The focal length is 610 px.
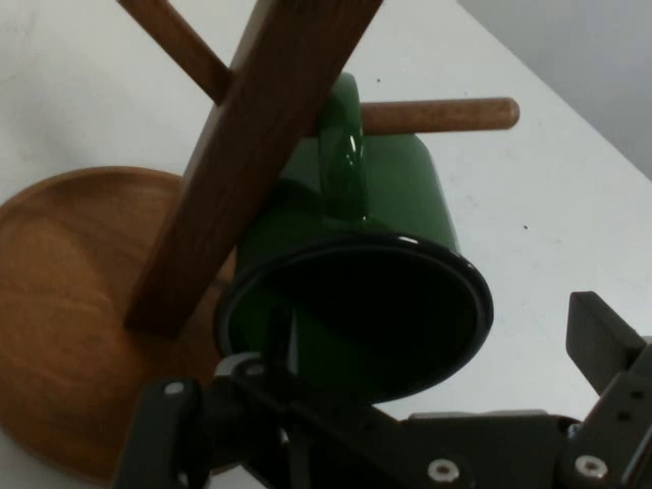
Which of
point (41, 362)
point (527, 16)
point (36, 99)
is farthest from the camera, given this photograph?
point (527, 16)

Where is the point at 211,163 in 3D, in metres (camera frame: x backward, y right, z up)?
(-0.176, -0.033, 0.023)

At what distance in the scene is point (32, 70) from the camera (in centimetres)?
31.8

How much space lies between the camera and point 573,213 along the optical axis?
0.50 m

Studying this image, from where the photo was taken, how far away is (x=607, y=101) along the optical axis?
2.982ft

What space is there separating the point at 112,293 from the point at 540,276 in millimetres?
296

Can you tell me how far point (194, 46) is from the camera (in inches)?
6.14

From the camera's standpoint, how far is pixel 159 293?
224mm

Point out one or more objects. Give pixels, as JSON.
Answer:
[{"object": "green mug", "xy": [396, 195]}]

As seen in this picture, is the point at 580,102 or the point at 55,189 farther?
the point at 580,102

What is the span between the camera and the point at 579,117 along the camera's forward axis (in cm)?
59.9

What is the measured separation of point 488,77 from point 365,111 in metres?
0.42

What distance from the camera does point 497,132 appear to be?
0.52 meters

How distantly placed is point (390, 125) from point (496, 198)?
30.8cm

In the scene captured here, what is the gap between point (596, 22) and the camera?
2.764 feet

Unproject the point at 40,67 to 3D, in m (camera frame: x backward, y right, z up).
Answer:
(-0.322, -0.148, 0.091)

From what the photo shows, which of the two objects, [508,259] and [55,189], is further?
[508,259]

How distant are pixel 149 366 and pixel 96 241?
5.8cm
